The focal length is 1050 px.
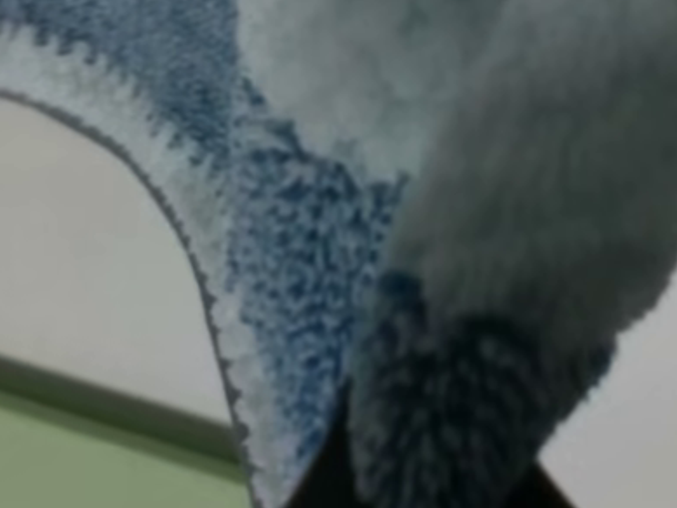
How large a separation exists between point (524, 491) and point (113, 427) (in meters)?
0.29

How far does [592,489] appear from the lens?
30.0 centimetres

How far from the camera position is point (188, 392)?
0.35m

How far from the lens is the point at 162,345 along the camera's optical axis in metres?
0.34

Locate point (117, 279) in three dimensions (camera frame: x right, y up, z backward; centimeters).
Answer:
(-6.9, -0.8, -33.6)

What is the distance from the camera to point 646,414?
28.1 cm

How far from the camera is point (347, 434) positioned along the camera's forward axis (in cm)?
10.6

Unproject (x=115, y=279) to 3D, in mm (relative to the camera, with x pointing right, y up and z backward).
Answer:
(-70, -8, -336)

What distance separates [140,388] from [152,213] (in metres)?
0.07

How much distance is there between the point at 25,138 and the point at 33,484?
143mm

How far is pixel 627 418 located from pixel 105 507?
198 millimetres

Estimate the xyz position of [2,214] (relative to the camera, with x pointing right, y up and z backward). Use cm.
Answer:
(-10.7, 1.3, -34.3)

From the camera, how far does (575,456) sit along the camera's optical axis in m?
0.30

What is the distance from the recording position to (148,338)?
34.3 cm

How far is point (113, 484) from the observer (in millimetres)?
382

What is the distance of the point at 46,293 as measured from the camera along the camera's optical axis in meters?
0.35
